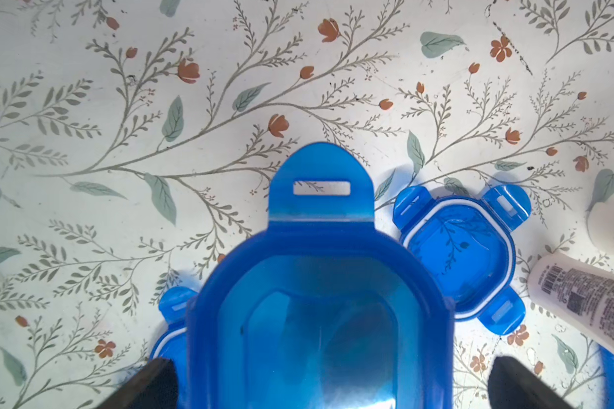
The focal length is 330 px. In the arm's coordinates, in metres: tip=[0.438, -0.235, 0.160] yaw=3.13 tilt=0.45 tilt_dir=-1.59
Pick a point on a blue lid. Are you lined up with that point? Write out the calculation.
Blue lid: at (322, 304)
Spot straight below the gripper: (341, 258)
Gap right in the picture ~ -0.006 m
Gap up in the picture ~ 0.016 m (measured parallel to the ground, though from here the point appears below the landing spot)
Picture right, in the arm's axes = (cos(yaw), sin(yaw)) = (cos(3.13), sin(3.13)) = (-1.000, 0.012)
Picture up, in the arm's axes = (-sin(yaw), cos(yaw)) = (-0.012, -1.000)
Move = gap right * picture right + gap up * picture up = -0.006 * (-1.000, 0.012) + 0.016 * (-0.012, -1.000) = (0.006, -0.016) m
Target = tip + move = (0.438, -0.235) + (0.006, -0.016) = (0.444, -0.251) m
Length of the move = sqrt(0.006**2 + (-0.016)**2) = 0.017 m
Lined up (within 0.02 m)? 0.017 < 0.02, so yes
